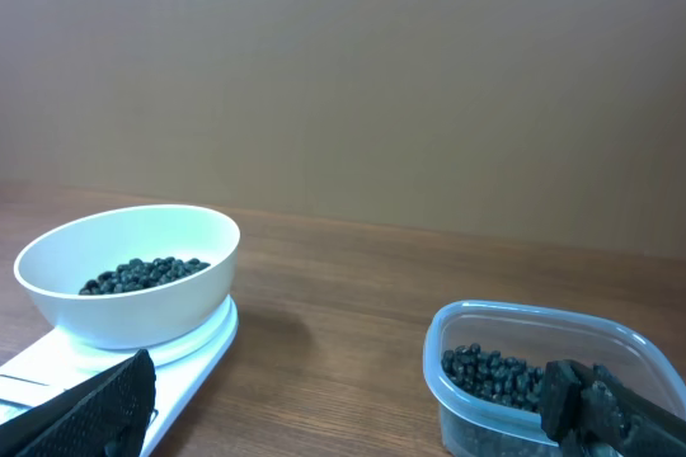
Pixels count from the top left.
is the scale at pixel (59,362) on the gripper's right side
Write 1 for yes and 0 for no. 0
is the bowl at pixel (135,319) on the gripper's right side
Write 1 for yes and 0 for no. 0
Determine the axial distance between the fingertips and the scale at pixel (59,362). Measure in centimetres. Reply in plain English. The approach depth from the fingertips to the scale at pixel (59,362) is about 17.5cm.
After a 7cm push forward along its pointing axis, is the end effector still shy of the bowl at pixel (135,319)? Write 1 for yes and 0 for no. 1
